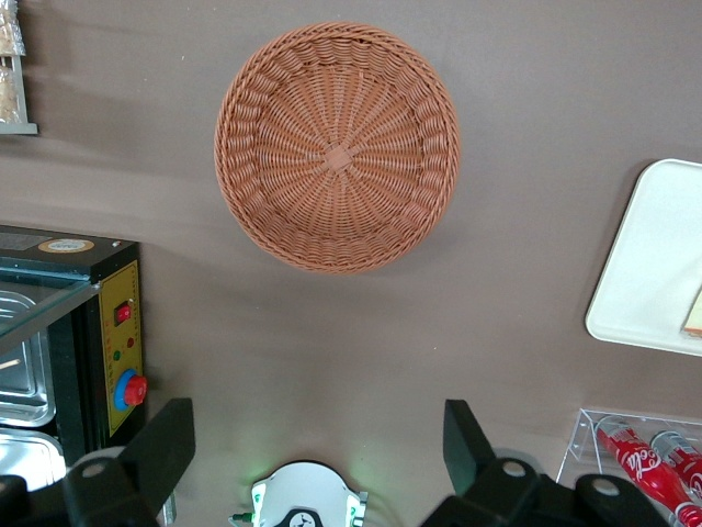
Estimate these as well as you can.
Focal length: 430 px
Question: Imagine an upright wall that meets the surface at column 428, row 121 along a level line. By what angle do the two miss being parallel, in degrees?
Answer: 34

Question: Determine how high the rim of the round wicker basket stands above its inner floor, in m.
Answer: 0.046

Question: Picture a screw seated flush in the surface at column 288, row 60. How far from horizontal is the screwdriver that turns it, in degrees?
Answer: 34

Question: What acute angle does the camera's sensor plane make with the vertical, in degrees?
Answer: 72

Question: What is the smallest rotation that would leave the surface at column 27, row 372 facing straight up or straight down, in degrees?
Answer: 11

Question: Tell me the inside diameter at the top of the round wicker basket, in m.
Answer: 0.275

